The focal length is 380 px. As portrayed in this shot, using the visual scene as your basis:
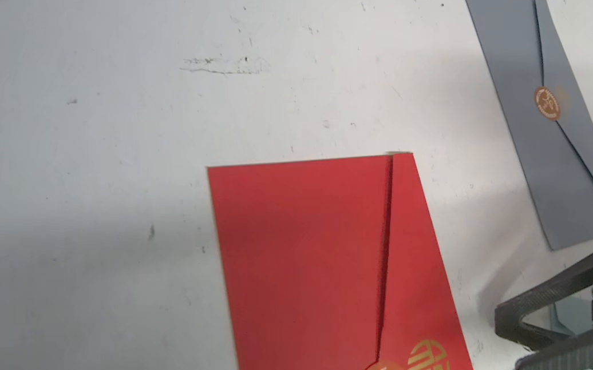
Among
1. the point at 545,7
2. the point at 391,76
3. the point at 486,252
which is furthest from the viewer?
the point at 545,7

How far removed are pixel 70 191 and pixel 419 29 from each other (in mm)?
226

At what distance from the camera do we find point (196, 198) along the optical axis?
0.634ft

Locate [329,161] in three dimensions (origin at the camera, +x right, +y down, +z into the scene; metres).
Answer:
(0.021, -0.012, 0.215)

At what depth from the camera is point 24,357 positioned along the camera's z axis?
0.163m

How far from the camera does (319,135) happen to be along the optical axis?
22.0 cm

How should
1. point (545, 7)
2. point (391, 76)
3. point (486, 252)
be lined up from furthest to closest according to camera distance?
point (545, 7) → point (391, 76) → point (486, 252)

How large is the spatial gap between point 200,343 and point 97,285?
43mm

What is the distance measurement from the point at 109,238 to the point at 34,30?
9.2 cm

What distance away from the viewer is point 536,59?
0.300m

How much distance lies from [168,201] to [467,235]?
0.534 feet

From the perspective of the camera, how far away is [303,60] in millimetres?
234

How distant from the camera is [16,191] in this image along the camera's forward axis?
0.590 feet

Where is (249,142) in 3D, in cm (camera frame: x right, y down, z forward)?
(-2.0, -2.0, 20.8)

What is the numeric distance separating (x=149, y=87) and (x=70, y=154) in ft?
0.138

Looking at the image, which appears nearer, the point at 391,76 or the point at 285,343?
the point at 285,343

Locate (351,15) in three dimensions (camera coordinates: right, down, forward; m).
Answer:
(0.039, -0.107, 0.256)

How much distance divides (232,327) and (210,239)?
0.121 feet

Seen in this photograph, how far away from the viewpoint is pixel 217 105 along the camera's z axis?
210 mm

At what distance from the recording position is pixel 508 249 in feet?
0.743

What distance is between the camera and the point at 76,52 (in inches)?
7.99

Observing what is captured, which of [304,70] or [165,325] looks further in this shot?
[304,70]

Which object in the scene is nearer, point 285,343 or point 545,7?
point 285,343
